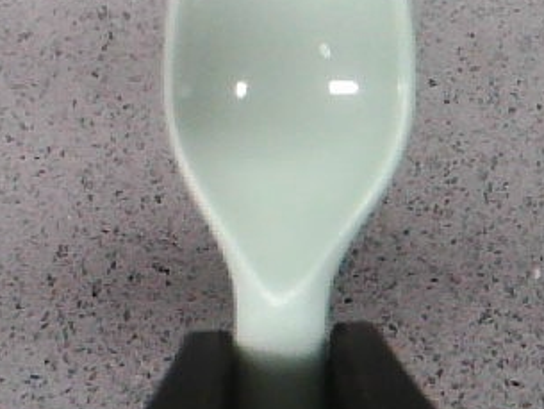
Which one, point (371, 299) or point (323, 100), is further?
point (371, 299)

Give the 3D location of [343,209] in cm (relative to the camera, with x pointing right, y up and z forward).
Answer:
(1.0, -0.1, 11.9)

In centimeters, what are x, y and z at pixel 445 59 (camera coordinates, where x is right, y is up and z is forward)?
(6.8, 5.7, 34.6)

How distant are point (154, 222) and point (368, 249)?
8.0 cm

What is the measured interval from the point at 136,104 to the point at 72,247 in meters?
0.058

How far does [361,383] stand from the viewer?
0.100 meters

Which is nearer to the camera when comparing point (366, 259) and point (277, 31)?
point (277, 31)

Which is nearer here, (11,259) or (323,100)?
(323,100)

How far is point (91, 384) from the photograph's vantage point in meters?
0.314

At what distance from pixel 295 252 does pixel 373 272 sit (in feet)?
0.705

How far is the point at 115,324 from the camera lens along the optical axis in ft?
1.044

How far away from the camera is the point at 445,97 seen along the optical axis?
343 mm

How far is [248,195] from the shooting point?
0.396ft

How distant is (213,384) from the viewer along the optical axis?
10.0cm

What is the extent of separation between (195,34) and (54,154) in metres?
0.220

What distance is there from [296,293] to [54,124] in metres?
0.234

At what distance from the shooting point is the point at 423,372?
323mm

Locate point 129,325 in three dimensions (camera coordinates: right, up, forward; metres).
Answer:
(-0.051, -0.043, 0.318)

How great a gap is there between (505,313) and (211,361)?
0.243 m

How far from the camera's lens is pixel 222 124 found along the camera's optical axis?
4.74 inches

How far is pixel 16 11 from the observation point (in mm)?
338
